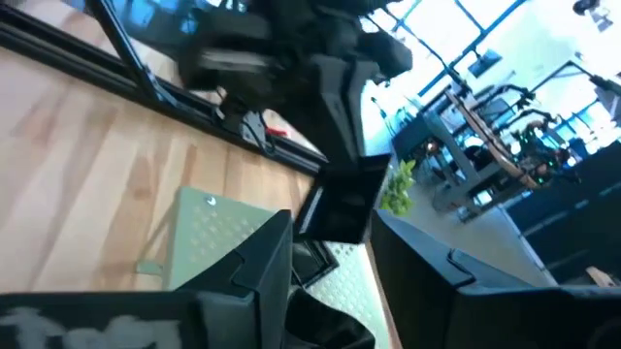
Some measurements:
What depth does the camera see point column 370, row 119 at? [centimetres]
roughly 406.5 centimeters

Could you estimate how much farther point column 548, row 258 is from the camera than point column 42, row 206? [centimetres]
roughly 374.5 centimeters

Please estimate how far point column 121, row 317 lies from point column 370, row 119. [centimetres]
roughly 417.1 centimeters

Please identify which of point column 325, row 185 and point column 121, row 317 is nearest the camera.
point column 121, row 317

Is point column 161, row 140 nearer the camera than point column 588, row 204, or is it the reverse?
point column 161, row 140

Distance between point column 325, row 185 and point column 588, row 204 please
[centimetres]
roughly 508.0 centimeters

